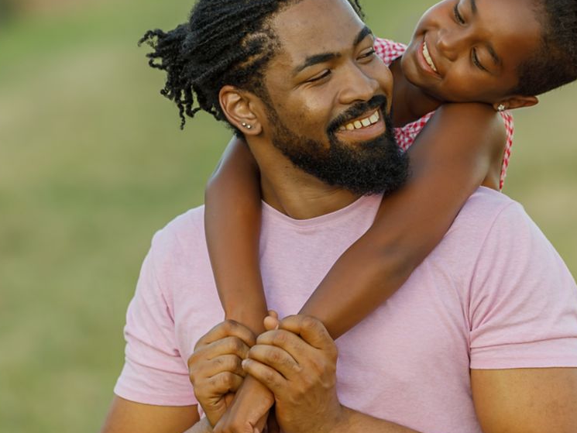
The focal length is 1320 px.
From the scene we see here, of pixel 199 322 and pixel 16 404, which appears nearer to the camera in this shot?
pixel 199 322

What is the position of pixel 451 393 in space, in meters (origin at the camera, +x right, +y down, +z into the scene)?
(0.32, 0.35, 2.63)

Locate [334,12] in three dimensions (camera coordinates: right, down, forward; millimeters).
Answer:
(99, -436, 2828)

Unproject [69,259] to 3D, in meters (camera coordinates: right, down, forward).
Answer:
(-1.48, 0.29, 9.15)

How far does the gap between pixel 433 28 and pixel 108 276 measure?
17.8 feet

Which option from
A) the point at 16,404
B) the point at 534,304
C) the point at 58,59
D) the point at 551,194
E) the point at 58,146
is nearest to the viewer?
the point at 534,304

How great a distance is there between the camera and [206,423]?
107 inches

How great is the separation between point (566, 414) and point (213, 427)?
70 cm

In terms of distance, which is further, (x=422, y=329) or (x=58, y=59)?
(x=58, y=59)

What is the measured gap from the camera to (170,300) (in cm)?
289

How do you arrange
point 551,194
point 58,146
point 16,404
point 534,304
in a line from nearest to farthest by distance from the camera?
point 534,304 < point 16,404 < point 551,194 < point 58,146

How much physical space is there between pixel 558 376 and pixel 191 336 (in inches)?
30.9

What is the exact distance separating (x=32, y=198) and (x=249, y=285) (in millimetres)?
8414

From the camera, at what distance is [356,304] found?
103 inches

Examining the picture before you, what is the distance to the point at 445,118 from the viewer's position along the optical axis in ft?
10.6

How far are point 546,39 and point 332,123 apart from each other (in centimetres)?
86

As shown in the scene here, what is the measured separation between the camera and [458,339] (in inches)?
103

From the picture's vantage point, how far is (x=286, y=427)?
101 inches

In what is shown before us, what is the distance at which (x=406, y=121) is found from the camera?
3629 mm

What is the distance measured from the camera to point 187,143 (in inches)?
504

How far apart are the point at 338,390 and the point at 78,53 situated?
15711 millimetres

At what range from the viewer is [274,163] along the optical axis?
116 inches

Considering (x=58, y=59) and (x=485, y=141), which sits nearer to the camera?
(x=485, y=141)
